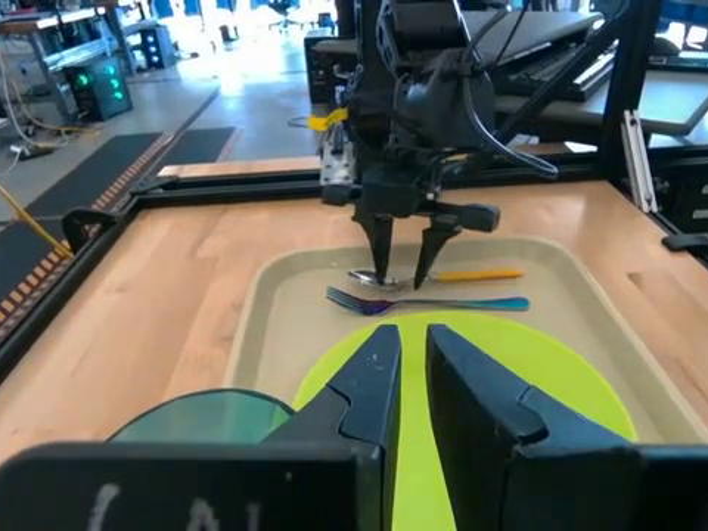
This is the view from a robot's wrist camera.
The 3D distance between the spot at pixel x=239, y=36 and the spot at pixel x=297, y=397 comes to 237.3 inches.
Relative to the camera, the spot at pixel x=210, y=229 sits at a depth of 27.0 inches.
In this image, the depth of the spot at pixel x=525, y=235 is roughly 22.5 inches.
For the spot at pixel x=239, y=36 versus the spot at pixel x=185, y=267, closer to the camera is the spot at pixel x=185, y=267.
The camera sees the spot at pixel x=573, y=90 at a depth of 33.4 inches.
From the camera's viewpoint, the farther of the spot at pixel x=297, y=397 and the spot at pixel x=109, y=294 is the spot at pixel x=109, y=294.
